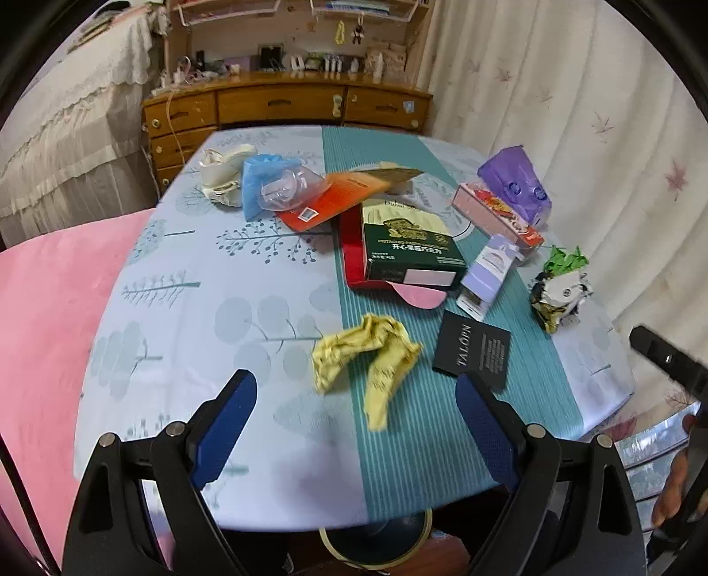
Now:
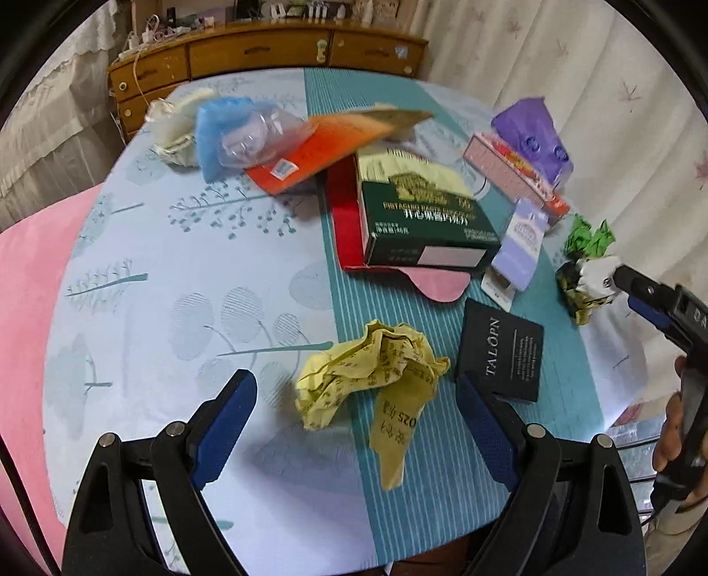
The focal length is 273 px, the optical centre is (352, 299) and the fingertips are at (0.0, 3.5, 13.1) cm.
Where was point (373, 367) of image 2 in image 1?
[364, 339]
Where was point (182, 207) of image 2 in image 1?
[228, 237]
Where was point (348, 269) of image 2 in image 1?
[352, 285]
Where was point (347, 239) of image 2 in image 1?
[352, 266]
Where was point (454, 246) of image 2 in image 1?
[430, 269]
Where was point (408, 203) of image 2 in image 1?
[396, 239]
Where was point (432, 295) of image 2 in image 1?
[412, 302]
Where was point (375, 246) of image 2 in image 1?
[371, 268]
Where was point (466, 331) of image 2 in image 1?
[442, 332]
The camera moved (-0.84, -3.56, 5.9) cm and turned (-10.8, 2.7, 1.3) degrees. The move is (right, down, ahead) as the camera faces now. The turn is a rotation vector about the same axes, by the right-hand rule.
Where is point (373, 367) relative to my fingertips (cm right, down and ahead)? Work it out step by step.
Same point in image 1: (364, 339)
Lens distortion: small
Without the rotation = (364, 339) rotated by (10.8, -2.7, -1.3) degrees = (351, 287)
Shift in y = 287 - 367 = -80 px
Pixels from centre = 287 - 299 = -12 px
Depth = (focal length × move down - pixels from centre × move ahead) / shift = (273 × (-3.56) - (-12) × 5.9) / (-80) = (-971.88 - (-70.8)) / (-80) = -901.08 / (-80) = 11.3 cm
Right of the camera = (x - centre x) × depth / focal length = (373 - 352) × 11.3 / 273 = 0.9 cm
Down from the camera = (y - centre y) × depth / focal length = (367 - 299) × 11.3 / 273 = 2.8 cm
Offset = (right, down, depth) - fingertips = (0.9, 2.8, 11.3) - (0.0, 3.5, 13.1) = (0.9, -0.7, -1.8) cm
Between the fingers? maybe
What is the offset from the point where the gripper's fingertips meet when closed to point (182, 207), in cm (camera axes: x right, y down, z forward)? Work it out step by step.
Same point in image 1: (228, 237)
Lens distortion: too large to triangulate
Depth ≈ 18.1 cm
Right of the camera ≈ -13.8 cm
Down from the camera ≈ -7.5 cm
Offset = (right, down, depth) - fingertips = (-13.8, -7.5, 18.1) - (0.0, 3.5, 13.1) = (-13.8, -11.0, 5.0) cm
Between the fingers? no
